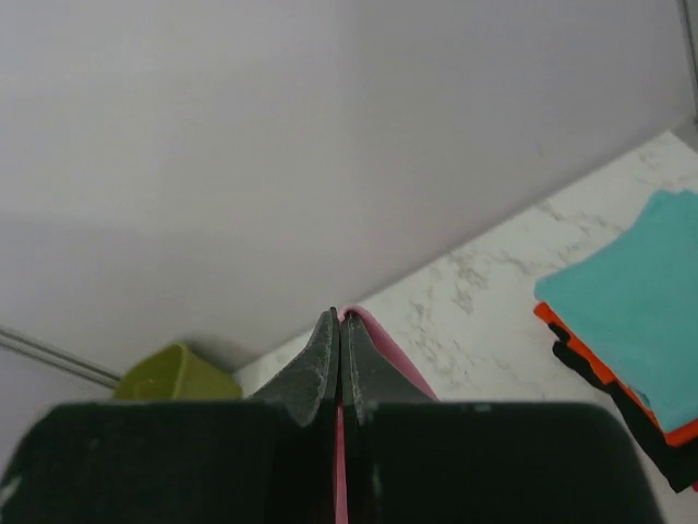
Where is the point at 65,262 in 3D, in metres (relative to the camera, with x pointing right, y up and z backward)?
(-0.479, 0.001, -0.719)

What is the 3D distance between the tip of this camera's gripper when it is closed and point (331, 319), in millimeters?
13

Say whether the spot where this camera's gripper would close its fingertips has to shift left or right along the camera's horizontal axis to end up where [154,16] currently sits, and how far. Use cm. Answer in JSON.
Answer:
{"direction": "left", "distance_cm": 21.6}

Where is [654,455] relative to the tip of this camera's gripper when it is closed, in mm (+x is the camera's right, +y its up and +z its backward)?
(290, -160, -246)

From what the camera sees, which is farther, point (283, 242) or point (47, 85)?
point (283, 242)

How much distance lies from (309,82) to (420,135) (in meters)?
0.172

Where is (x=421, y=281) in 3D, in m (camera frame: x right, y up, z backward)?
(0.133, -0.032, -0.764)

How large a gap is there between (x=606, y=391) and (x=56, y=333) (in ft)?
3.135

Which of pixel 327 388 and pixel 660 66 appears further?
pixel 660 66

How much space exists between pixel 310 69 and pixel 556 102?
338 millimetres

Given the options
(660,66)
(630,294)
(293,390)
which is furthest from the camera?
(660,66)

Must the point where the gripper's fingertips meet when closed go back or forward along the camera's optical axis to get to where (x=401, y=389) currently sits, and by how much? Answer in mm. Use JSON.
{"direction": "back", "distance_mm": 66}

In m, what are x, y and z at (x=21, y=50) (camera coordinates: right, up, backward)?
(-0.378, 0.246, -0.490)

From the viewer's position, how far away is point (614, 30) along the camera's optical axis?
51.8cm

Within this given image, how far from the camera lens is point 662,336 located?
40.0 centimetres

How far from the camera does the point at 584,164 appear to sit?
655 millimetres

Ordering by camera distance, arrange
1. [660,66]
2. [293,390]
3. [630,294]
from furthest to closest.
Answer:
[660,66], [630,294], [293,390]

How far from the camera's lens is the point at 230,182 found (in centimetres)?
63.3

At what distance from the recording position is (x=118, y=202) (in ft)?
2.108

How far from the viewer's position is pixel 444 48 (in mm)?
521

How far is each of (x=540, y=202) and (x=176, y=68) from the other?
57.0 cm

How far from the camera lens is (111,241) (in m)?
0.696

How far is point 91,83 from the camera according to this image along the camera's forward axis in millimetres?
520

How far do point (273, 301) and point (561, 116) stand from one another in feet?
1.893

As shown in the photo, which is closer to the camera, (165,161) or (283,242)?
(165,161)

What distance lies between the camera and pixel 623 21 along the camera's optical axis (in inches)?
20.15

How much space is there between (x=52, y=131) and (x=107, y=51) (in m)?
0.144
